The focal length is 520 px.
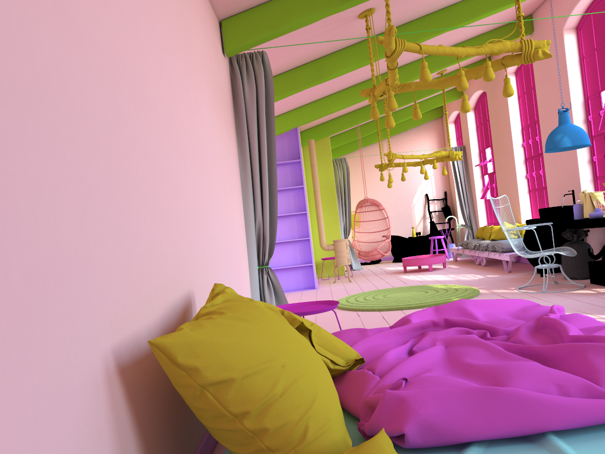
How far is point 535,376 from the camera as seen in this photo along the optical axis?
191 cm

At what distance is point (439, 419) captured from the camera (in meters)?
1.76

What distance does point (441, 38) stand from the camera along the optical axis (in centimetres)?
784

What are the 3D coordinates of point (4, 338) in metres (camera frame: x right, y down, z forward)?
(-0.60, 0.21, 1.05)

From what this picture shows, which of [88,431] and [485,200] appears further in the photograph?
[485,200]

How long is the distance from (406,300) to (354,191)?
27.9 feet

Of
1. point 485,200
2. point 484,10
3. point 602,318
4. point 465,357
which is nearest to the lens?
point 465,357

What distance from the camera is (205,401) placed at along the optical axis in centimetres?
159

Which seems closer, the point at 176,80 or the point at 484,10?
the point at 176,80

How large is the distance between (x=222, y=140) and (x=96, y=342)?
9.03 ft

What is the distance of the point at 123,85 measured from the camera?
192 cm

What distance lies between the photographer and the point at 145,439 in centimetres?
174

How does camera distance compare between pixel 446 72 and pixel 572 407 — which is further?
pixel 446 72

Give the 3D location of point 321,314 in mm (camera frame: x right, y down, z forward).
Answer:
(230, 1008, 6465)

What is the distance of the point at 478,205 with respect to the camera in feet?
40.9

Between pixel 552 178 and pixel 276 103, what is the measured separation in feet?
15.0

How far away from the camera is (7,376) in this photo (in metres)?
1.04

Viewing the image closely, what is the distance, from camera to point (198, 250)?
9.19 feet

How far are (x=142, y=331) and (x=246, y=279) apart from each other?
2645 mm

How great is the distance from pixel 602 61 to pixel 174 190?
22.4 feet

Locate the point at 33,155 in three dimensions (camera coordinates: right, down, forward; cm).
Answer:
(-63, -18, 124)

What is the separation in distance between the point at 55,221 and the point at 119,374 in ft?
1.77

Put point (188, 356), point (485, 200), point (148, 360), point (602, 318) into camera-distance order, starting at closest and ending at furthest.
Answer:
point (188, 356) < point (148, 360) < point (602, 318) < point (485, 200)
